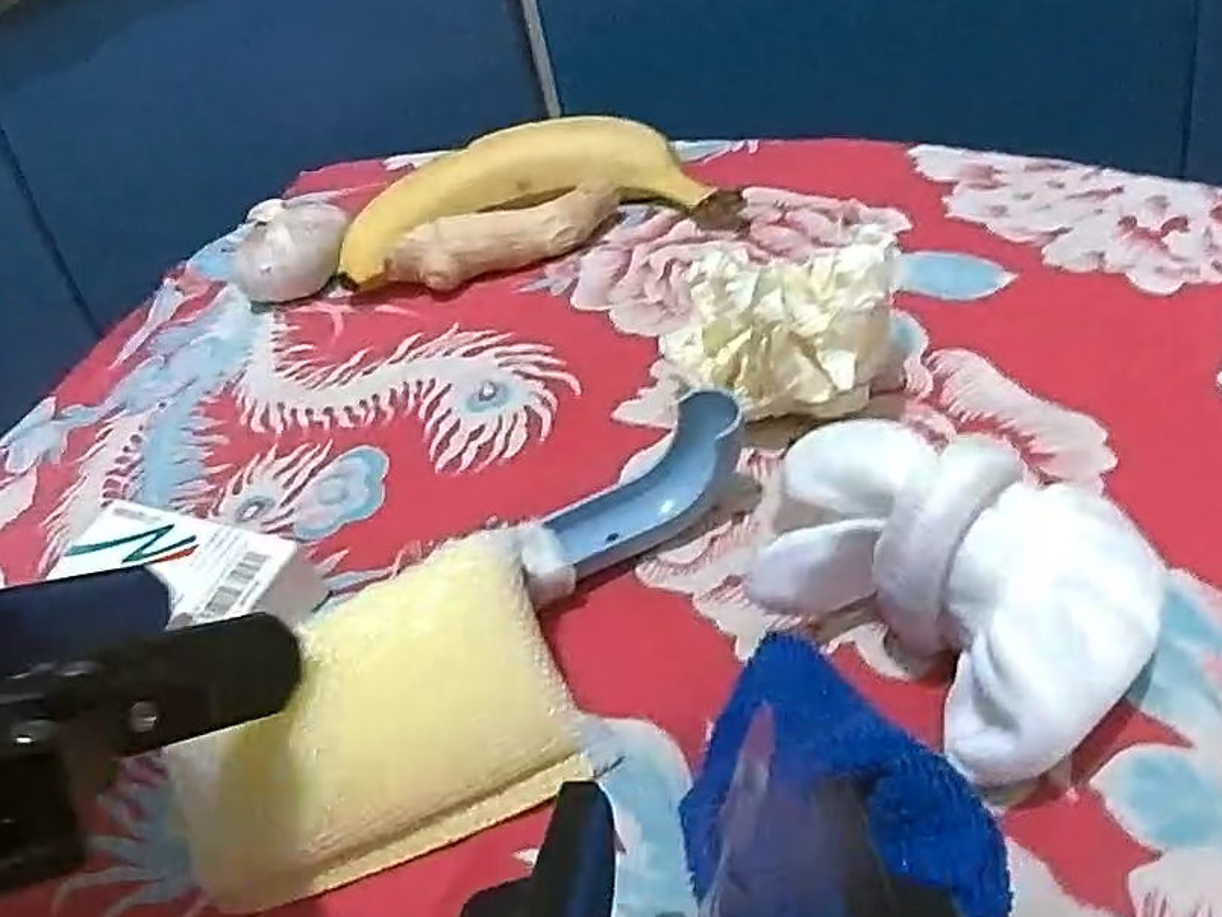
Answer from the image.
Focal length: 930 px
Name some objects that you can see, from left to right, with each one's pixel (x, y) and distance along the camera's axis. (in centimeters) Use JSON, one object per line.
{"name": "garlic bulb", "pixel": [288, 249], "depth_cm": 33.4}
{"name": "yellow sponge brush", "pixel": [431, 710], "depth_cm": 17.1}
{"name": "ginger root", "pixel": [444, 255], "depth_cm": 32.3}
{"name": "yellow banana", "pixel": [545, 159], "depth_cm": 35.2}
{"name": "crumpled paper", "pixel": [813, 335], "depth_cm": 21.5}

